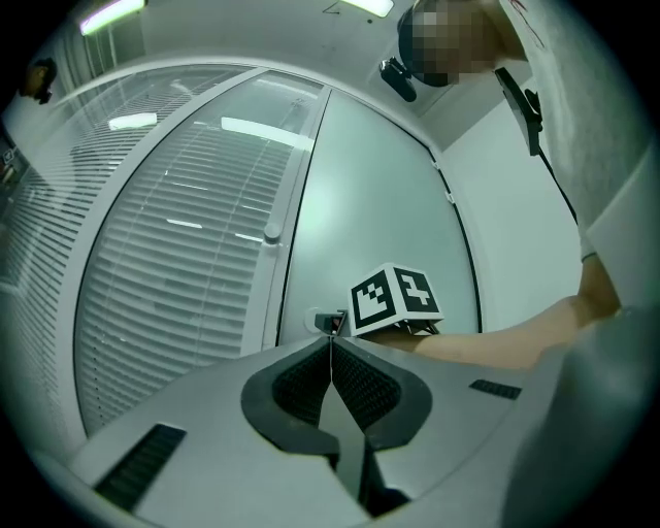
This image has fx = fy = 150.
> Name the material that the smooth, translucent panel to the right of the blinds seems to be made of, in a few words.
Frosted glass
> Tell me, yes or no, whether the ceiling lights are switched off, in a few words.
No, they're lit.
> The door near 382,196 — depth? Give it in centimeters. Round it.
Somewhere near 48 cm.
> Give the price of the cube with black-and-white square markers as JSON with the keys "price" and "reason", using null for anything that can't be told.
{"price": null, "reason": "The photo doesn't show what the cube cost."}
